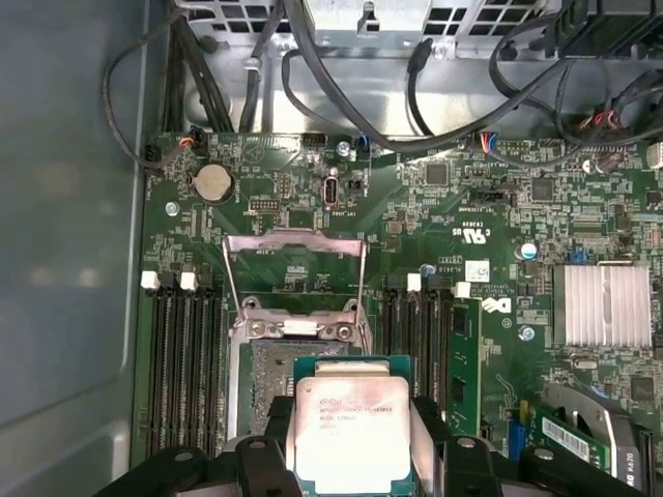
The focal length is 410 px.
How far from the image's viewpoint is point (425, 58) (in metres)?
0.235

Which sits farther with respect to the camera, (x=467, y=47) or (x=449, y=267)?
(x=467, y=47)

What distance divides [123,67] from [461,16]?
18.0cm

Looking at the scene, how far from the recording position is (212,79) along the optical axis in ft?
0.794

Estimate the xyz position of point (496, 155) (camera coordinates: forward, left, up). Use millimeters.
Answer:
(210, -86, 50)

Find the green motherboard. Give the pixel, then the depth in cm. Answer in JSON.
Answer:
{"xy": [456, 208], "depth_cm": 22.5}

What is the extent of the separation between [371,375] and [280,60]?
0.192m

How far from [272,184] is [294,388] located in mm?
116

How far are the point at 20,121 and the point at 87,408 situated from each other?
0.125 metres

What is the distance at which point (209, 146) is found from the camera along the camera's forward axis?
0.759 feet

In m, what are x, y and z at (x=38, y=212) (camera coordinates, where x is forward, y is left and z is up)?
(0.152, 0.109, 0.015)

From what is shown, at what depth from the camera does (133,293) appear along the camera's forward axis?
22.1cm

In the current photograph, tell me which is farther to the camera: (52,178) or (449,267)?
(449,267)

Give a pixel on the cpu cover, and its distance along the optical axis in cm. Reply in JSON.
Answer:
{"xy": [295, 241], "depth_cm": 22.0}

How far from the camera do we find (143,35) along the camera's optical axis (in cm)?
22.8

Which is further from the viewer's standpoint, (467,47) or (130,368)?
(467,47)

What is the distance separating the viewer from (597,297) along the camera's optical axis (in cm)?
20.8

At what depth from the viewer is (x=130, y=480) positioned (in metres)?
0.092

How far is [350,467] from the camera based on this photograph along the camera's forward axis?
0.153 metres
